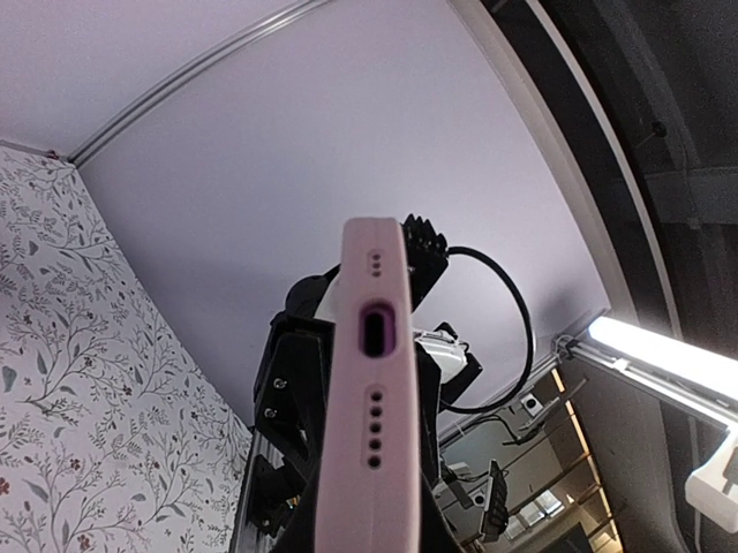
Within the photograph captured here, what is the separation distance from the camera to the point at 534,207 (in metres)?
0.877

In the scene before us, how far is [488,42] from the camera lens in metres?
2.229

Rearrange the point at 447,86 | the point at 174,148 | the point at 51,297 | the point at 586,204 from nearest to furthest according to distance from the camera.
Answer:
the point at 51,297
the point at 174,148
the point at 447,86
the point at 586,204

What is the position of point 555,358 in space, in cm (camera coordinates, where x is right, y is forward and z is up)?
(48.8, 91.5, -22.6)

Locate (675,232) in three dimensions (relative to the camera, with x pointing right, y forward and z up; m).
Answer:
(1.989, 1.977, 0.249)

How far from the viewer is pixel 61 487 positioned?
264 millimetres

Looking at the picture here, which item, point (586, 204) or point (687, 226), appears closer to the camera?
point (687, 226)

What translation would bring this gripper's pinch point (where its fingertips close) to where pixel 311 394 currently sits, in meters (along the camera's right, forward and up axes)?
(-0.026, 0.085, -0.007)

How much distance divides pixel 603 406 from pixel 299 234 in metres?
4.152

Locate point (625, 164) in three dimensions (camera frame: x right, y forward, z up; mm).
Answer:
(1422, 1774, 584)

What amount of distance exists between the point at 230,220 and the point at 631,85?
7.862 ft

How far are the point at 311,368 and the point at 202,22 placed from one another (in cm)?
71.7

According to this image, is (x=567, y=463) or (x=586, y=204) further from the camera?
(x=567, y=463)

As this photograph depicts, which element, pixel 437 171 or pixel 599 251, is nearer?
pixel 437 171

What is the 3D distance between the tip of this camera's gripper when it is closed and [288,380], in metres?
0.107

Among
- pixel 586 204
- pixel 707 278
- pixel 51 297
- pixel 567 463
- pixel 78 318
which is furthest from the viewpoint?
pixel 567 463

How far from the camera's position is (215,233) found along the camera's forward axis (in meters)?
0.775

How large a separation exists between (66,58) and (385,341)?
0.682 m

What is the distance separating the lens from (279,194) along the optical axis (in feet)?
2.591

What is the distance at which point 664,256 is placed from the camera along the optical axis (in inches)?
73.48

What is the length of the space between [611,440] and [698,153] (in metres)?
3.417

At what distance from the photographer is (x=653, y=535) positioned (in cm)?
324.8

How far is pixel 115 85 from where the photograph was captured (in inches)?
23.47

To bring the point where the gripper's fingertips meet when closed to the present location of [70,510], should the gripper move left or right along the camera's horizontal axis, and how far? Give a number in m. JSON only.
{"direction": "left", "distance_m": 0.285}

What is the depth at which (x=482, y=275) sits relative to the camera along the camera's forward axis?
0.879 metres

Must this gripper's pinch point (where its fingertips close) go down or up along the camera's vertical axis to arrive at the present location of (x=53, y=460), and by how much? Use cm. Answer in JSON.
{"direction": "down", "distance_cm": 13.9}

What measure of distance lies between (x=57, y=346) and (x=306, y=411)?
414 millimetres
